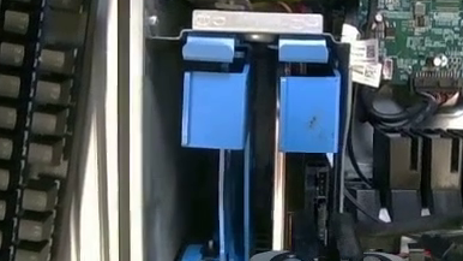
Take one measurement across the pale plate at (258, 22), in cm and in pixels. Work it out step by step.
Actual span ≈ 4.5 cm
Edges: (192, 19), (322, 25)
Apparent span = sqrt((322 - 192)^2 + (25 - 19)^2) = 130 px
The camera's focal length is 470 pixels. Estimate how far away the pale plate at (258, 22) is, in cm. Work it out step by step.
Distance from the camera = focal length * actual span / apparent span = 470 * 4.5 / 130 = 16.3 cm
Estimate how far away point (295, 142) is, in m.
0.164
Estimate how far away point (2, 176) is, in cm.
28.7
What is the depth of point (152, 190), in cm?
17.1
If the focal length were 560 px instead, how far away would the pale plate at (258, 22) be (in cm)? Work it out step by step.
Distance from the camera = focal length * actual span / apparent span = 560 * 4.5 / 130 = 19.4 cm
